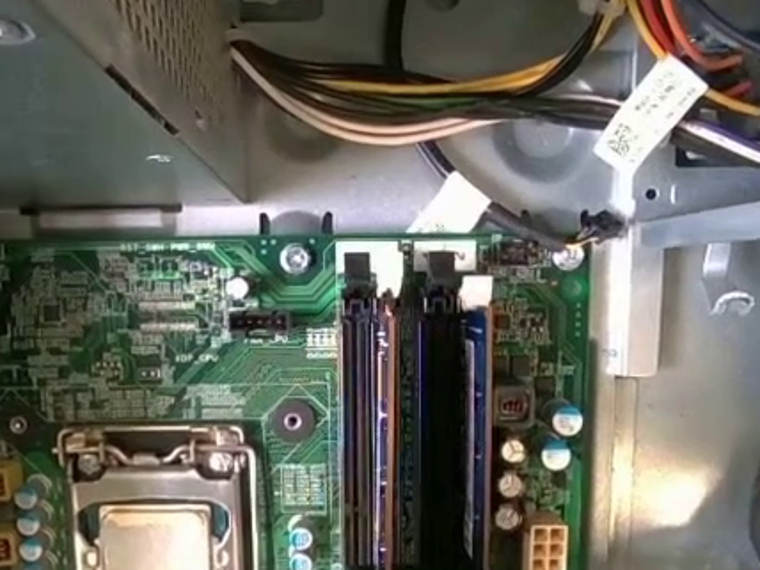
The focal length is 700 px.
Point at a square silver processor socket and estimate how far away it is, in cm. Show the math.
Location: (155, 547)
Opposite edges: (102, 562), (212, 559)
Span in pixels = sqrt((212 - 102)**2 + (562 - 559)**2) = 110 px
Physical span ~ 3.0 cm
Distance from the camera = focal length * physical span / span in pixels = 700 * 3.0 / 110 = 19.1 cm
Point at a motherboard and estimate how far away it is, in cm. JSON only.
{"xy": [59, 466], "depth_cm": 19.1}
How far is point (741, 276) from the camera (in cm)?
20.2
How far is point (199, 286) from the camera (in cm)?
18.5
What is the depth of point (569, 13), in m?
0.186
